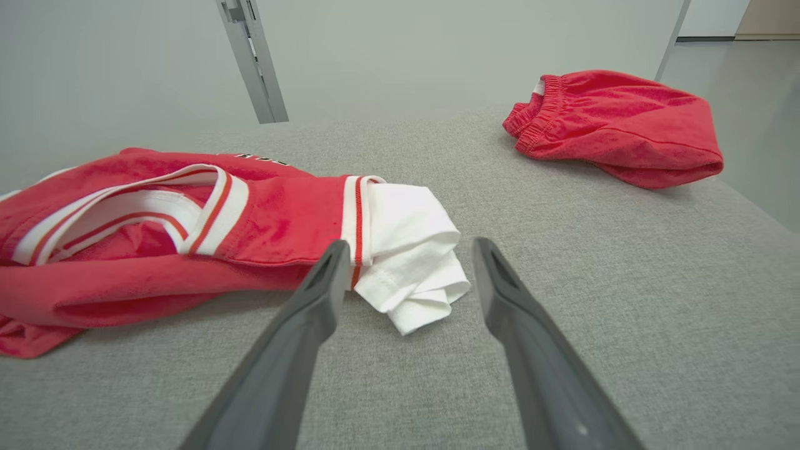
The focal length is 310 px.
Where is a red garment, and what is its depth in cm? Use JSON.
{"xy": [609, 119], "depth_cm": 27.9}
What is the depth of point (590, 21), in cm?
69.5
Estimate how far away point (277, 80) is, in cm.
71.3
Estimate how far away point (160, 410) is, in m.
0.154
